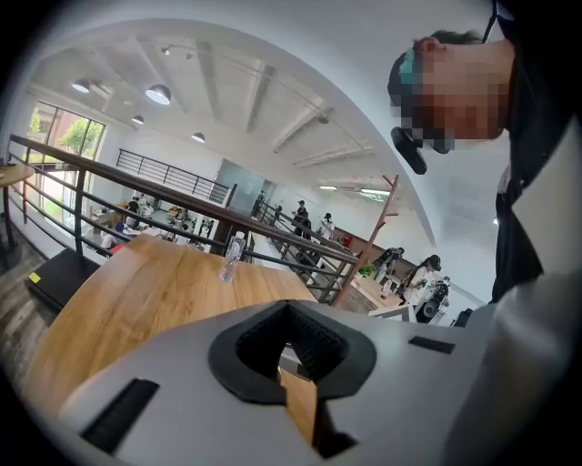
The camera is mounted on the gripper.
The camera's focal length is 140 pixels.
Point (181, 154) — depth? A rough figure will do.
=> 4.2 m.
Point (404, 234) — depth? A rough figure will do.
=> 3.5 m.
Point (229, 116) — depth? A rough figure will do.
=> 3.9 m.
Point (285, 122) — depth? A rough figure will do.
=> 3.5 m.
Point (376, 217) — depth? A rough figure will do.
=> 4.4 m.
